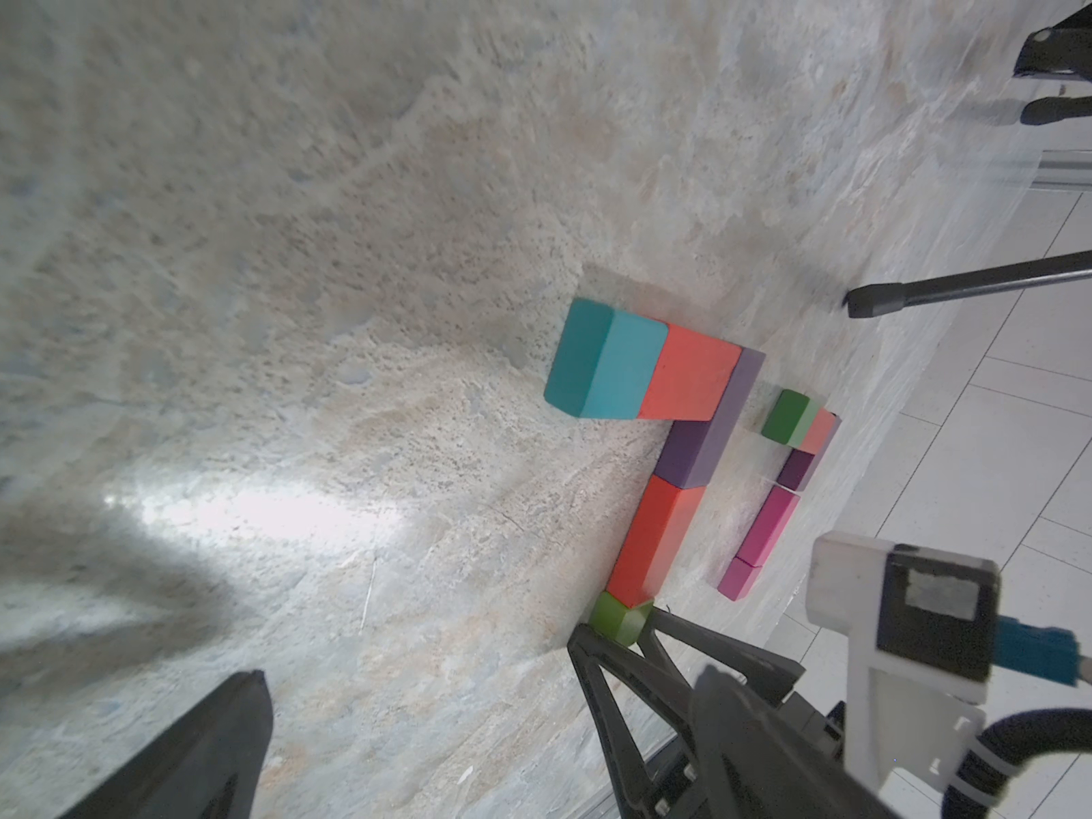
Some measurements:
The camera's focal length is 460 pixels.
<question>How long is the long red block located at (667, 507), as best you can tell? Use millimeters. Return JSON.</question>
<answer>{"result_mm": 58}</answer>
<question>Is the green block located at (618, 621) or the teal block located at (608, 351) the nearer one? Return JSON.</question>
<answer>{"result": "teal block"}</answer>
<question>I want to know how far the purple block located at (695, 441) is from the camera. Use millimeters. Return JSON.</question>
<answer>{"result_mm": 190}</answer>
